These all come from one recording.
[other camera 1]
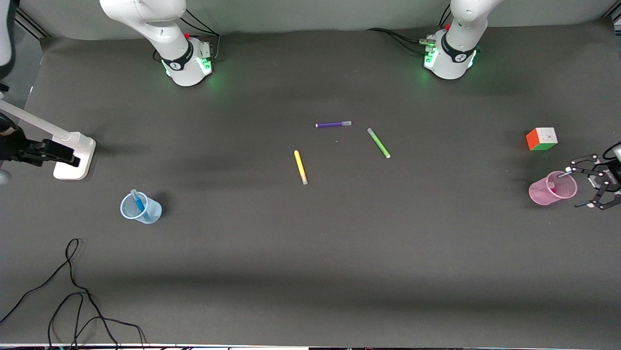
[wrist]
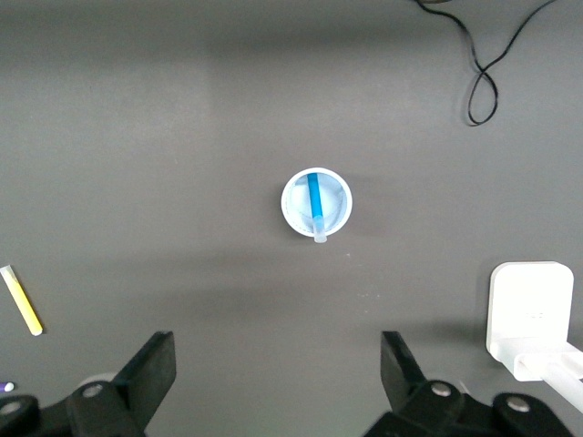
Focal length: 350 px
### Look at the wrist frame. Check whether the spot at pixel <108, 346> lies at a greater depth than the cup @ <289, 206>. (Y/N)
Y.

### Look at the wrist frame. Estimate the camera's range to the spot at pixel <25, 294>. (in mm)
618 millimeters.

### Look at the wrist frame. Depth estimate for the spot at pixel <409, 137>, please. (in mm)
529 millimeters.

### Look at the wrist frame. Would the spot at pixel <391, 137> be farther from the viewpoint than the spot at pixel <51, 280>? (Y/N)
N.

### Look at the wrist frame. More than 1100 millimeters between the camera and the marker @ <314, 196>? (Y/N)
N.

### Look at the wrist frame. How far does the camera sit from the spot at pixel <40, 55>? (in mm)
536 millimeters.

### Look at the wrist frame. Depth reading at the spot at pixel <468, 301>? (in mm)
575 millimeters.

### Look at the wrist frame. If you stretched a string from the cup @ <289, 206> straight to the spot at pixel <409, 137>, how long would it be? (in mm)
212 millimeters.

